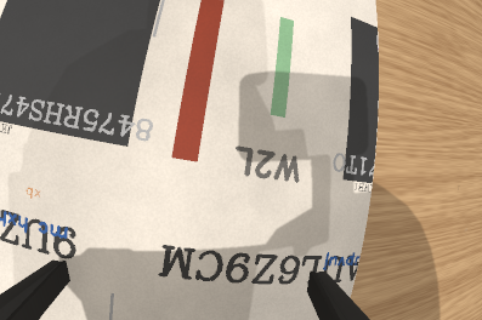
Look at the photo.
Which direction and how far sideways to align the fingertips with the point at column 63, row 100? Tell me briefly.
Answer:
Around 4 cm left.
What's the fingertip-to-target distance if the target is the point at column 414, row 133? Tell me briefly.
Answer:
14 cm from the fingertips.
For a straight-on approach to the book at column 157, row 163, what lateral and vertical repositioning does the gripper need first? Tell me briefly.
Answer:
The offset is 1 cm left and 3 cm up.
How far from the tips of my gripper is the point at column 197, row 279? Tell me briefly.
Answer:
The gap is 1 cm.
